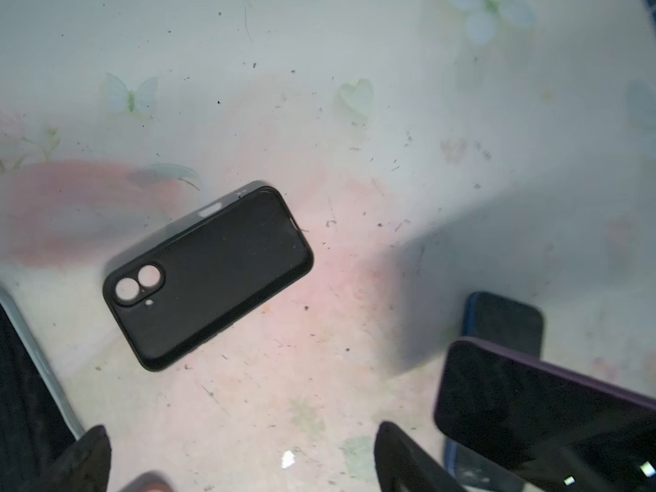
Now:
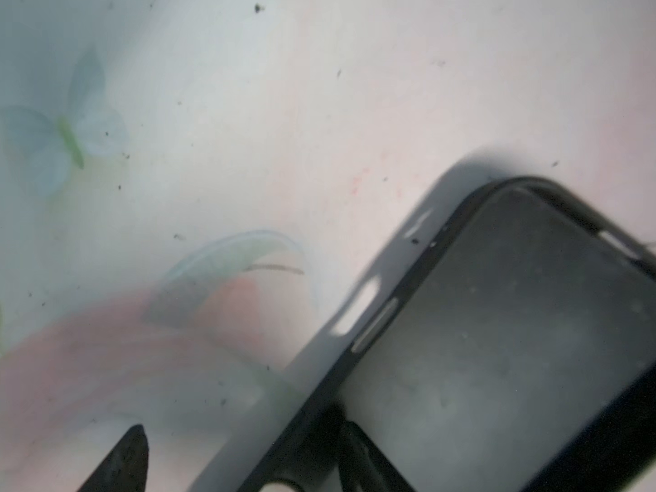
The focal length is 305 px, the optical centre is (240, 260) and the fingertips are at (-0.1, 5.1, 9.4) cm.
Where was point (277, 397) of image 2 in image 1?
[168, 230]
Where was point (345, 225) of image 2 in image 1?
[218, 181]
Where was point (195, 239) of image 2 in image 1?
[164, 159]
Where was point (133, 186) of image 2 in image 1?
[149, 128]
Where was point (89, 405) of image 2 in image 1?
[80, 202]
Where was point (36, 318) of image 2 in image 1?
[75, 154]
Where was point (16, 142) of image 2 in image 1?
[107, 87]
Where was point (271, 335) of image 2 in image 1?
[177, 206]
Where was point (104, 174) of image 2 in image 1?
[139, 118]
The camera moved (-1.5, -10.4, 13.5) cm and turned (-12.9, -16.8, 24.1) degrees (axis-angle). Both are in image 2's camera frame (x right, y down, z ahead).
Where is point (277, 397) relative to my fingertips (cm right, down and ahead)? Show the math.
In image 1: (168, 230)
Lens distortion: small
With the camera's turn undone = (168, 230) rotated by (12.9, 16.8, -24.1) degrees = (235, 176)
Shift in y = 176 - 397 = -221 px
Pixels from centre = 176 - 260 = -84 px
Depth = (focal length * move down - pixels from centre * move ahead) / shift = (305 * (-10.4) - (-84) * 13.5) / (-221) = (-3172 - (-1134)) / (-221) = -2038 / (-221) = 9.2 cm
Right of the camera ≈ 1.1 cm
Down from the camera ≈ 3.8 cm
From the fingertips = (right, down, depth) - fingertips = (1.1, 3.8, 9.2) - (-0.1, 5.1, 9.4) = (1.2, -1.3, -0.2) cm
Would closing now pinch that exact spot? maybe
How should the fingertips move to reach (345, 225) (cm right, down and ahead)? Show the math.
In image 1: (218, 181)
Lens distortion: small
With the camera's turn undone = (218, 181) rotated by (12.9, 16.8, -24.1) degrees = (259, 101)
Shift in y = 101 - 225 = -124 px
Pixels from centre = 101 - 260 = -159 px
Depth = (focal length * move down - pixels from centre * move ahead) / shift = (305 * (-10.4) - (-159) * 13.5) / (-124) = (-3172 - (-2146.5)) / (-124) = -1025.5 / (-124) = 8.3 cm
Right of the camera = (x - centre x) * depth / focal length = (345 - 240) * 8.3 / 305 = 2.9 cm
Down from the camera = (y - centre y) * depth / focal length = (225 - 260) * 8.3 / 305 = -1.0 cm
From the fingertips = (right, down, depth) - fingertips = (2.9, -1.0, 8.3) - (-0.1, 5.1, 9.4) = (3.0, -6.1, -1.1) cm
Would closing now pinch that exact spot? no
